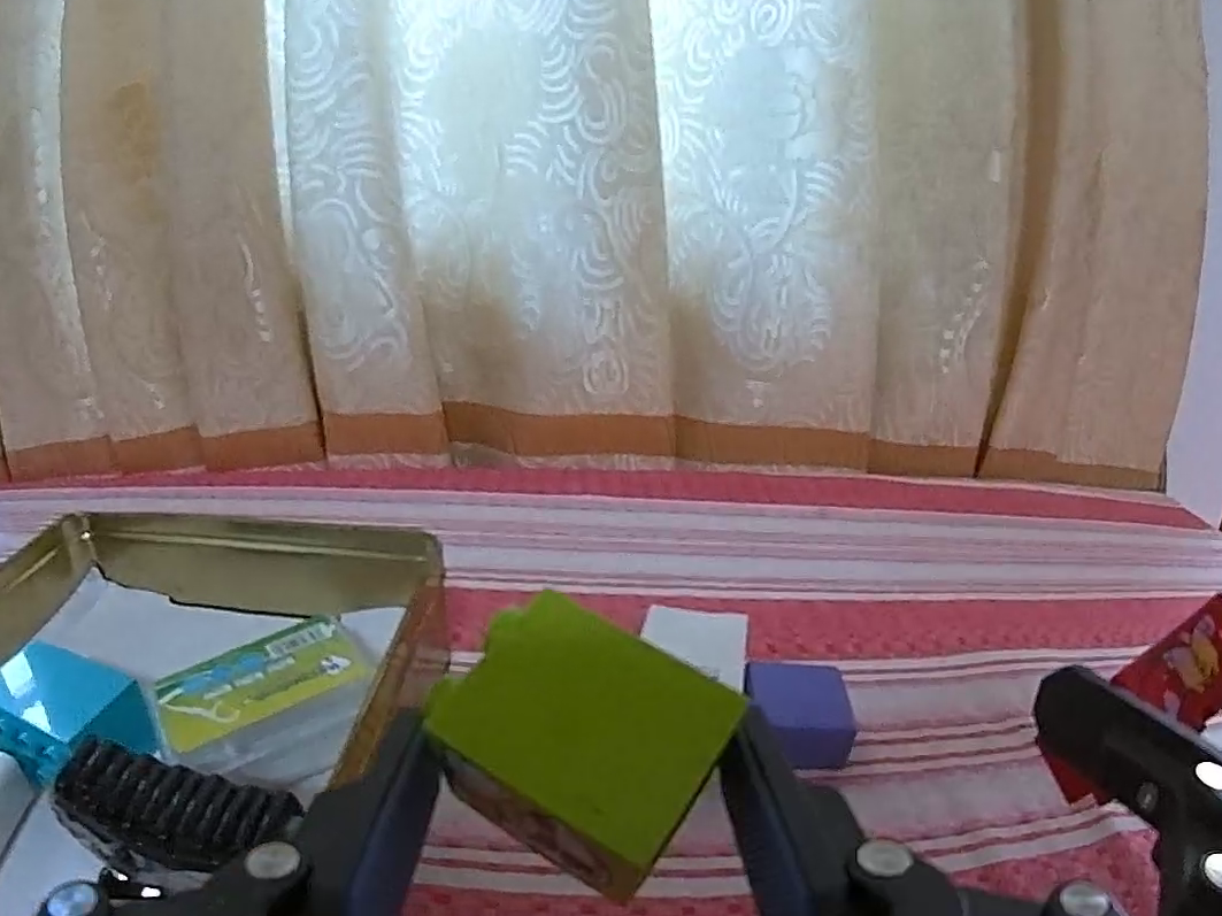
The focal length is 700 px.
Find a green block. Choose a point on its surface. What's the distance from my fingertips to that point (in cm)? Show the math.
Where the fingertips would meet: at (576, 731), depth ~ 13.1 cm
Green block: at (588, 740), depth ~ 9.6 cm
Forward = object depth - fingertip depth = 9.6 - 13.1 = -3.5 cm
Right of the fingertips ~ 0.2 cm
Down from the fingertips ~ -0.8 cm
Distance = sqrt(forward**2 + right**2 + down**2) = sqrt((-3.5)**2 + 0.2**2 + (-0.8)**2) = 3.6 cm
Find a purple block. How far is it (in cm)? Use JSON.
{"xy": [800, 711], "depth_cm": 23.2}
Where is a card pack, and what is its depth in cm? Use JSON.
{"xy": [266, 689], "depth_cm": 20.5}
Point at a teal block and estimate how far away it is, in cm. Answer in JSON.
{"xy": [64, 711], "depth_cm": 17.9}
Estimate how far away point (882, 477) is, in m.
0.49
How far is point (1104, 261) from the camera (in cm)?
41.0
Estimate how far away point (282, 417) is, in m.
0.45
